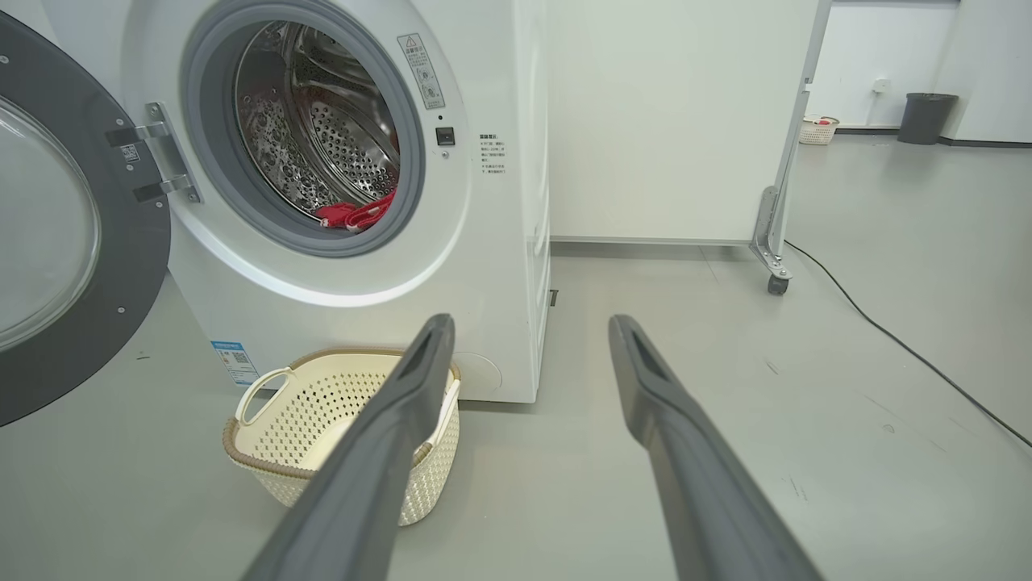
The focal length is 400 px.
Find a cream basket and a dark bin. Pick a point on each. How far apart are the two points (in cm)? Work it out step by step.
Cream basket: at (322, 424), depth ≈ 63.7 cm
Dark bin: at (925, 117), depth ≈ 213.6 cm
Gap in the image plane ≈ 290.7 cm
Depth gap = 213.6 - 63.7 = 149.9 cm
Distance = √(gap in the image plane² + depth gap²) = √(290.7² + 149.9²) = 327.1 cm
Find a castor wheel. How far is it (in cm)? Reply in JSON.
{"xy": [777, 283], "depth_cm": 94.7}
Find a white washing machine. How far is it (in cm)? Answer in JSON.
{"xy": [484, 267], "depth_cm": 52.7}
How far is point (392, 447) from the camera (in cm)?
6.6
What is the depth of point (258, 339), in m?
0.646
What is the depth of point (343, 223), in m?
0.601
